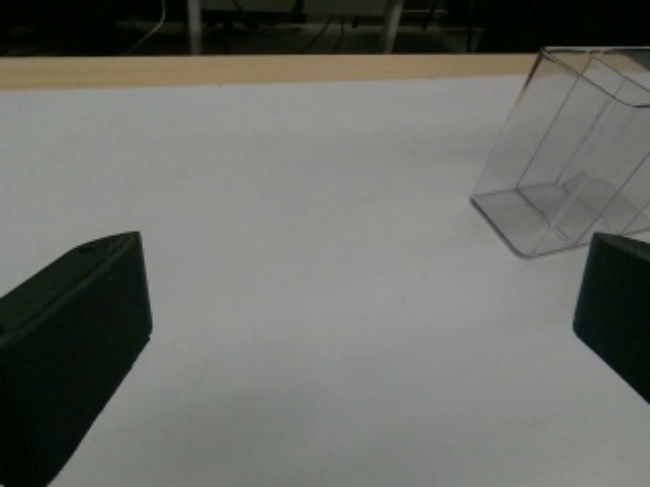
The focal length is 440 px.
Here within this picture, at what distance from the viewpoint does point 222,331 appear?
203 millimetres

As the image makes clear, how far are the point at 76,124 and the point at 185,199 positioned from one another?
0.106m

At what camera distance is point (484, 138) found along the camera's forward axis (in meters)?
0.356

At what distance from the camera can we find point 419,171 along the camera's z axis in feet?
1.020

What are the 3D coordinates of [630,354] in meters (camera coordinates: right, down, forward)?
(0.054, 0.019, 0.076)

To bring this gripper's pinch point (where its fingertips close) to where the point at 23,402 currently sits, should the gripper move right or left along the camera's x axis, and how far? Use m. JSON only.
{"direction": "left", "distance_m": 0.050}

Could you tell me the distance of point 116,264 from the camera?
0.074m

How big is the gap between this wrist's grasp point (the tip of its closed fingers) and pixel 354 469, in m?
0.103

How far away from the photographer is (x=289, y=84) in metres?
0.372

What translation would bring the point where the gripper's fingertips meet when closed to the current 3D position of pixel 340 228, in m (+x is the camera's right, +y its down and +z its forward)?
(-0.003, -0.011, 0.150)

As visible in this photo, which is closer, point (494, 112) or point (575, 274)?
point (575, 274)

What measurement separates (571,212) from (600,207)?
21mm

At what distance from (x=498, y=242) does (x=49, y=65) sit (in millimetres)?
384

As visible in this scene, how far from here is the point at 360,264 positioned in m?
0.243

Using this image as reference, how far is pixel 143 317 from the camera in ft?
0.269

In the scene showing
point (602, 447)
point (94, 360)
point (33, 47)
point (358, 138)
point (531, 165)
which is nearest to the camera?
point (94, 360)

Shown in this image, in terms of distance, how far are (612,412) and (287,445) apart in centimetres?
15.1

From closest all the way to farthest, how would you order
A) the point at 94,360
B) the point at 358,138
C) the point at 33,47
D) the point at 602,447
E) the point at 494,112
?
the point at 94,360
the point at 602,447
the point at 358,138
the point at 494,112
the point at 33,47

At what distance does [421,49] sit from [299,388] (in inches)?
80.11

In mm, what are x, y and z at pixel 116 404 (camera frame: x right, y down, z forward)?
(-82, 64, 174)

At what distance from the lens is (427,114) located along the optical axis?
0.369 metres

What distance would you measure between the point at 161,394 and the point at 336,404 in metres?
0.072

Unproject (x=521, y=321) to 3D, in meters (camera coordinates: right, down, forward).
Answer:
(0.104, 0.041, 0.230)

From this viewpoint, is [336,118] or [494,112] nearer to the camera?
[336,118]

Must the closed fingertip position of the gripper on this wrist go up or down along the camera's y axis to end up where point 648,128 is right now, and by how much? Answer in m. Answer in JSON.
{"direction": "up", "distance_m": 0.056}

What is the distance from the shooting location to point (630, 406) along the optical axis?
204mm
